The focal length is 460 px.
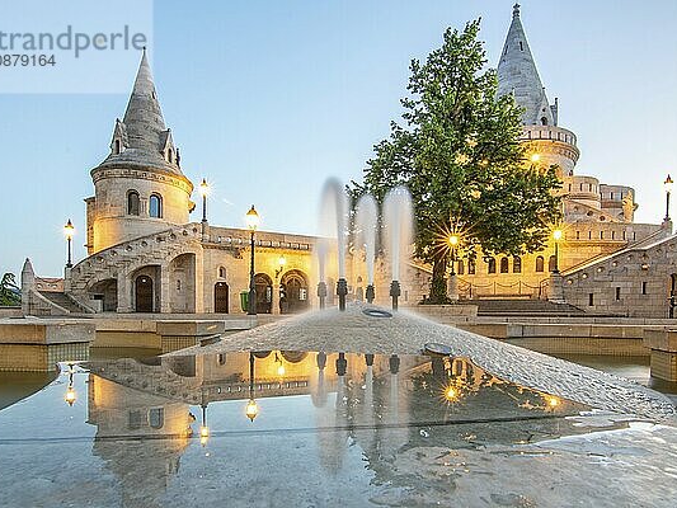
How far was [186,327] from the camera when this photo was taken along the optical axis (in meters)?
11.9

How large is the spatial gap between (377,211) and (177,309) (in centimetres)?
1765

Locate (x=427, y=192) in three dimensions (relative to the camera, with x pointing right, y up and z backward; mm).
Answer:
(3729, 2584, -19277)

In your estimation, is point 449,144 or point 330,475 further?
point 449,144

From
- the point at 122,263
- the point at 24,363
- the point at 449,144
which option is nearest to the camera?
the point at 24,363

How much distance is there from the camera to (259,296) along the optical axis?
3653 cm

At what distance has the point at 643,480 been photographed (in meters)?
2.86

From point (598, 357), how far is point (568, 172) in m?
36.3

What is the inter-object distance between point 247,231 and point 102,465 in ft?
104

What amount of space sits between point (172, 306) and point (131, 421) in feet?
95.1

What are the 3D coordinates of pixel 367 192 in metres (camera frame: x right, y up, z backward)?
(1.32, 2.77, -20.72)

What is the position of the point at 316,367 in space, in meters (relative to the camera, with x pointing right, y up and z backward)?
(-0.31, -1.63, -6.60)

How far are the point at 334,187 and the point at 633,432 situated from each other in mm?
13515

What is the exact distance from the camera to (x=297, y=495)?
2.63 m

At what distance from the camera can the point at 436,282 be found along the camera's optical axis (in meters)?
19.8

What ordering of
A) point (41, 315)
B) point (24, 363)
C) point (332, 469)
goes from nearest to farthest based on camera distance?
point (332, 469) → point (24, 363) → point (41, 315)

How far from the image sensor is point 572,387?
19.4 feet

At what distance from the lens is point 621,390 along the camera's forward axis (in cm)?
615

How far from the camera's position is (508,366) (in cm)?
692

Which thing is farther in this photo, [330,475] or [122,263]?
[122,263]

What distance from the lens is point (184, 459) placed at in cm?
314

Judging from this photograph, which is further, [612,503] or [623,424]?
[623,424]

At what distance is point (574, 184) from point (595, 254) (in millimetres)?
10278
